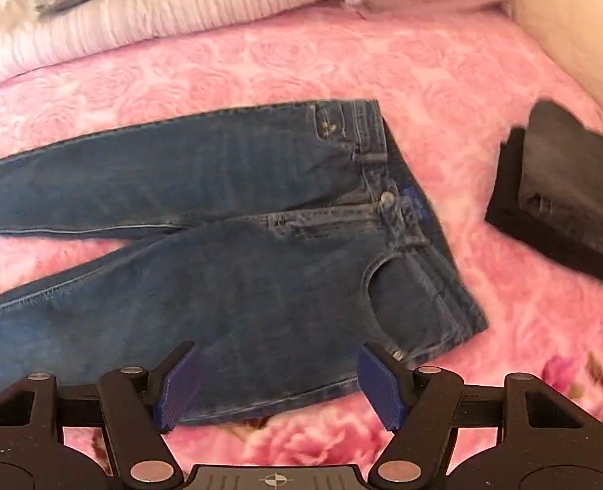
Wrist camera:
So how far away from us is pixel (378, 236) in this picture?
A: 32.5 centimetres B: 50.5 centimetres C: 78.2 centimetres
B
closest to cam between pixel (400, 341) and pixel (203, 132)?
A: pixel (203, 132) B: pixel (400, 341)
B
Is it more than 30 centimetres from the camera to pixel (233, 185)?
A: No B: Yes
B
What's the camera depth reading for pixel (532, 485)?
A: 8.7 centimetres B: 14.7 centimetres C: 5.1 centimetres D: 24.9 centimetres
C
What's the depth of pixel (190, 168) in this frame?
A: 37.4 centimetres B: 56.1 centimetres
B
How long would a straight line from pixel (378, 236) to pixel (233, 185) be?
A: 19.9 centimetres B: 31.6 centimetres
A
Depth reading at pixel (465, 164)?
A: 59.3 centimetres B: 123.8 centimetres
A
